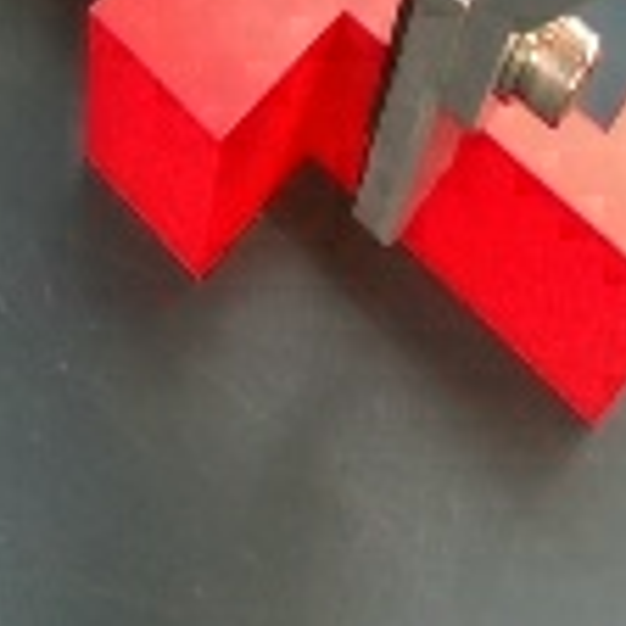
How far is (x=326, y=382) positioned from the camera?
0.517 ft

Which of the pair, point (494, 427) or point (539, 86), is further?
point (494, 427)

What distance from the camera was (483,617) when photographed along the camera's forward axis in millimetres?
148

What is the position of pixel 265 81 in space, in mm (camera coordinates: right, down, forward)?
(-8, -28, 143)

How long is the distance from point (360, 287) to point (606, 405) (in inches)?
1.70

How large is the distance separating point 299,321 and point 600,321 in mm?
49

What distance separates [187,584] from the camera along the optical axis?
138mm

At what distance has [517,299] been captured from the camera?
0.16 metres

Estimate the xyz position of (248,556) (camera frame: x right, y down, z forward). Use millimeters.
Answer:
(-10, 28, 142)

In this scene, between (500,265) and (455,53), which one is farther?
(500,265)

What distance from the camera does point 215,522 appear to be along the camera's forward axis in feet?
0.47

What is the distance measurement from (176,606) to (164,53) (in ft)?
0.21

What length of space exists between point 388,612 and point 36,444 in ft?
0.19

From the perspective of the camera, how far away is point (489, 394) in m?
0.17

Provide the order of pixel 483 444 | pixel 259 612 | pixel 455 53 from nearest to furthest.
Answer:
pixel 455 53 → pixel 259 612 → pixel 483 444

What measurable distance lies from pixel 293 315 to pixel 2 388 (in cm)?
5.2

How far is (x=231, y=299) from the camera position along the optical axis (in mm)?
160

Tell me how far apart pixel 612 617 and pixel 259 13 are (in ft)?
0.30

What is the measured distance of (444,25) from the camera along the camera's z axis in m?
0.12

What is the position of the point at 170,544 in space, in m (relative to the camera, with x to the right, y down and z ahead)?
(-0.022, 0.027, 0.140)

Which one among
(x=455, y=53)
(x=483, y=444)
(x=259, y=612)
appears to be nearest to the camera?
(x=455, y=53)

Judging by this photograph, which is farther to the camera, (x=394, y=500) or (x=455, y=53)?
(x=394, y=500)

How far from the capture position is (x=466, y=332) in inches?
6.64
